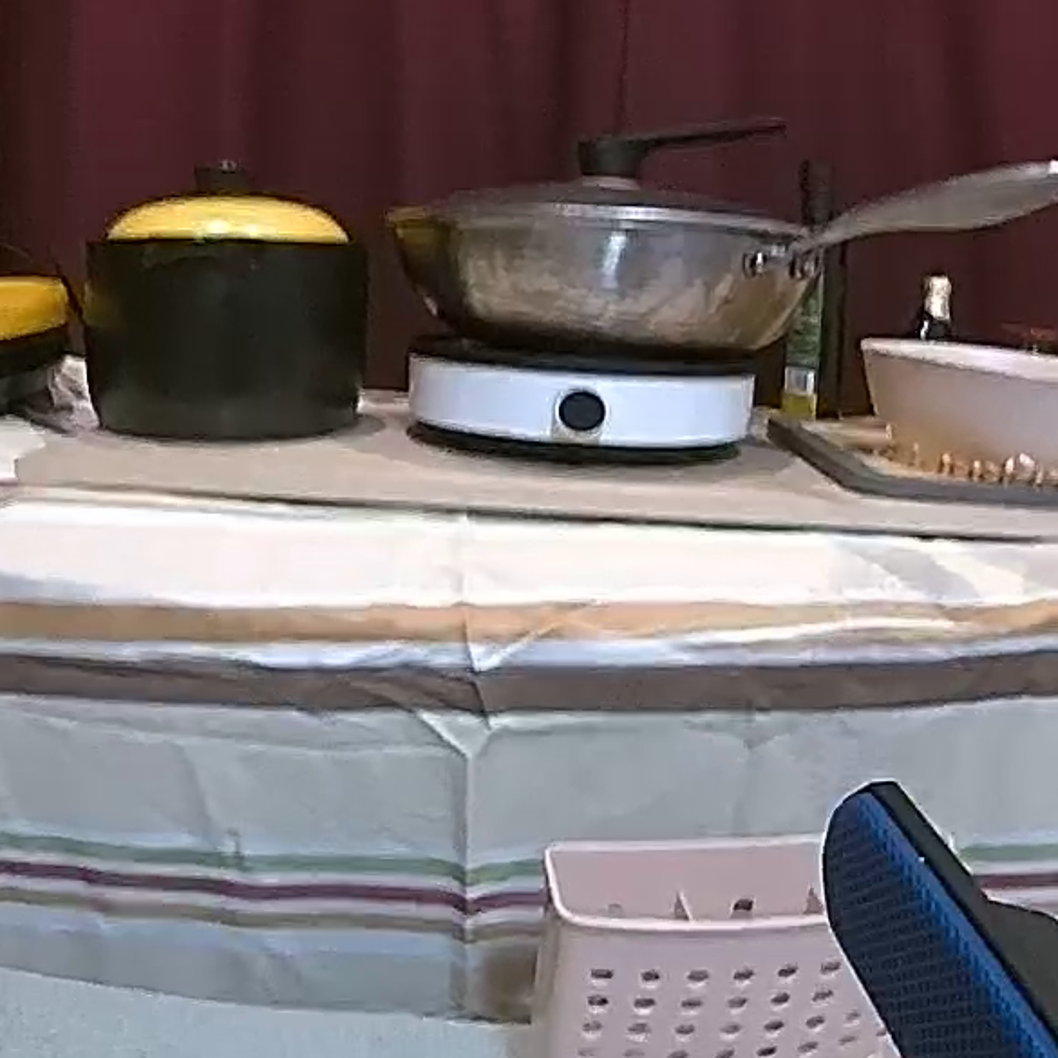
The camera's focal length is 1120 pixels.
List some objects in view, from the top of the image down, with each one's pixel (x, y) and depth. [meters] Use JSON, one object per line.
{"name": "black pot", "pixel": [214, 315], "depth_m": 0.760}
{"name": "white portable stove", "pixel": [462, 393], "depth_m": 0.739}

